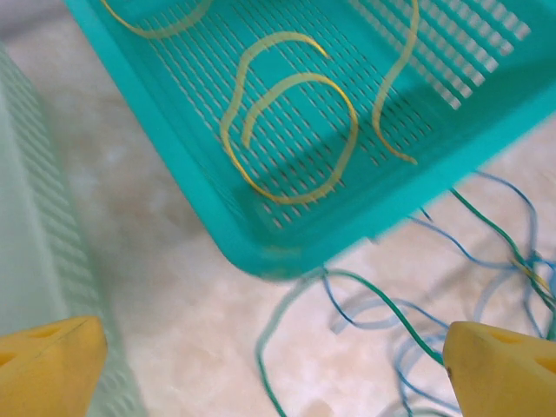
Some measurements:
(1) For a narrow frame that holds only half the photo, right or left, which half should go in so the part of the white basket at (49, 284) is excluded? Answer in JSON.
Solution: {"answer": "right"}
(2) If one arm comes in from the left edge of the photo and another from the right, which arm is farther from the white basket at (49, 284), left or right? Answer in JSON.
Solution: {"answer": "right"}
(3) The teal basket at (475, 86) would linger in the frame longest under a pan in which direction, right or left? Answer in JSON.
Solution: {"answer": "right"}
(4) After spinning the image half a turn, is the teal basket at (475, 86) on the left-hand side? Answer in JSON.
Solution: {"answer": "yes"}
